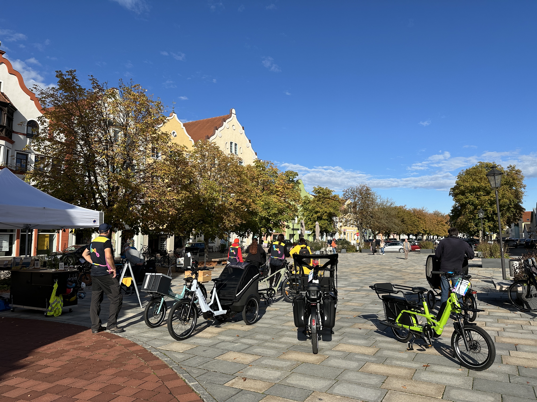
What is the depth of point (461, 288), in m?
5.766
